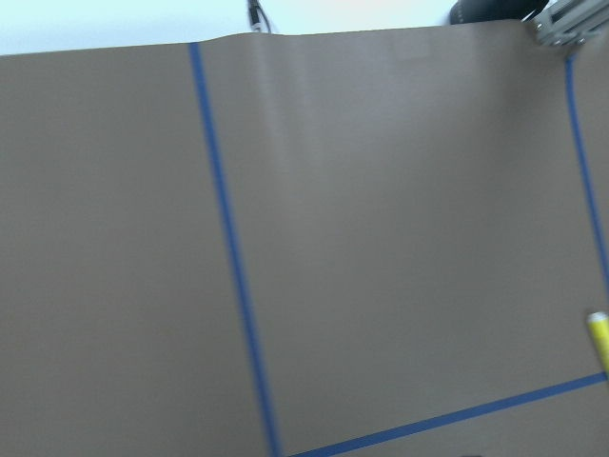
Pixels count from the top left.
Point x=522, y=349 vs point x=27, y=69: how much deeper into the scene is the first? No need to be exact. 7 centimetres
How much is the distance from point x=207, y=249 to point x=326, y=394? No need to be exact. 18 centimetres
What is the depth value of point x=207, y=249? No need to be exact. 41 centimetres
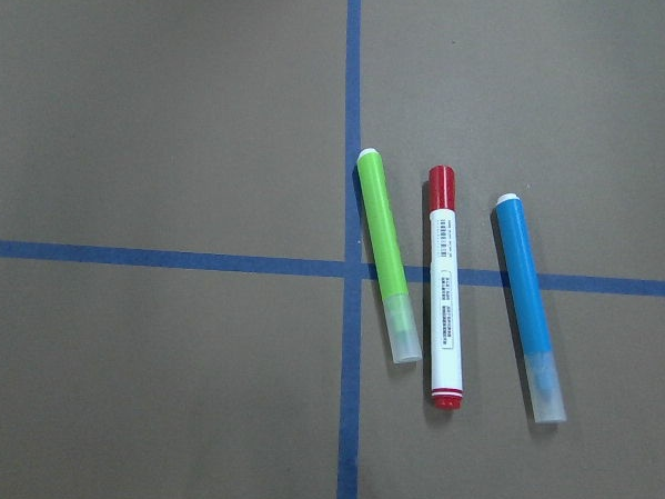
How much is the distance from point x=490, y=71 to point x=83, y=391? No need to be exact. 33 centimetres
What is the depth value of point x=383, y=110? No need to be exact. 35 centimetres
